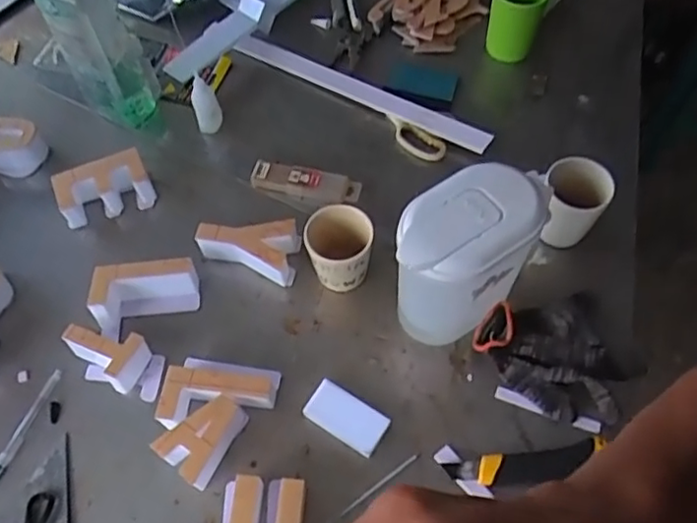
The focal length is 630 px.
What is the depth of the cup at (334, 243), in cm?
71.7
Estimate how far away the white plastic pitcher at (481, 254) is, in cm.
64.9
